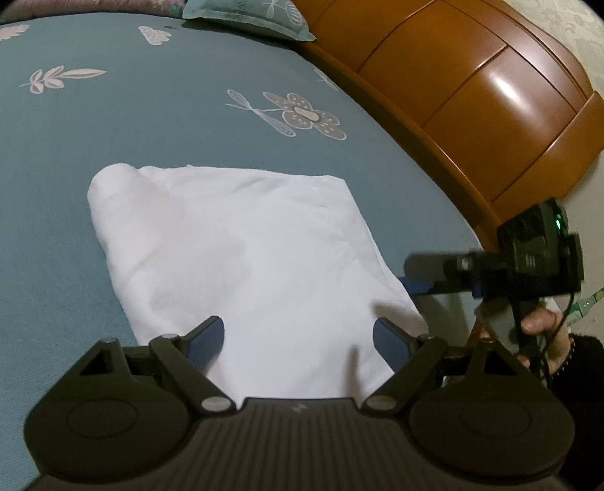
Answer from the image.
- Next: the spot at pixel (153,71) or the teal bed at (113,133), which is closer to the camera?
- the teal bed at (113,133)
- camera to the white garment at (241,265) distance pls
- 18.4 cm
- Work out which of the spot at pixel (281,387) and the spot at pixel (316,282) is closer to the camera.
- the spot at pixel (281,387)
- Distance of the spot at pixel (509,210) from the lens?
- 49.0 cm
